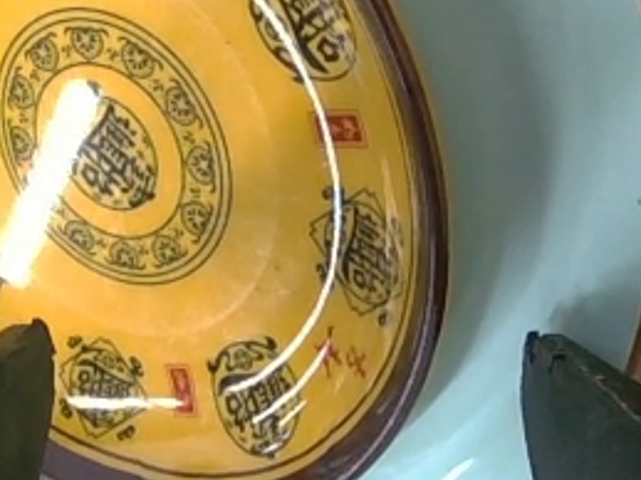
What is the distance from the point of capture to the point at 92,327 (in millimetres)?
203

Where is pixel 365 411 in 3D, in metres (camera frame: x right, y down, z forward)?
(0.007, 0.029, 0.164)

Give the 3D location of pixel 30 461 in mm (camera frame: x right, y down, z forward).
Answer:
(-41, 32, 137)

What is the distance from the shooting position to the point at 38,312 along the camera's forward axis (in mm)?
208

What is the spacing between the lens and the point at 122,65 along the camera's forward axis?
0.171 m

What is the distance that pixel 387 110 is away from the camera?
139mm

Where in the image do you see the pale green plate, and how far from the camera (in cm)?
[555,65], 12.6 cm

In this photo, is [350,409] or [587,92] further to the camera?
[350,409]

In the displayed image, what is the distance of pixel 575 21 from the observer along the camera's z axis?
12.2 centimetres

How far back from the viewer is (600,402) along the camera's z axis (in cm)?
11.2

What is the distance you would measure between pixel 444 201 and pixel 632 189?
0.99 inches

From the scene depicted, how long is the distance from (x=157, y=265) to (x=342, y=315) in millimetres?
42

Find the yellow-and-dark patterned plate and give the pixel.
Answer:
[97,102]

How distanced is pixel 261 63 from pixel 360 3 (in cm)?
2.9

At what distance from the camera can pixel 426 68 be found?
13.3 cm

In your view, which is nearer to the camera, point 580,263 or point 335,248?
point 580,263

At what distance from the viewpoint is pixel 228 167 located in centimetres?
16.8

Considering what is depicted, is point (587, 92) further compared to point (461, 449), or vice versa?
point (461, 449)

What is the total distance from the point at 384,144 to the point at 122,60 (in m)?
0.055
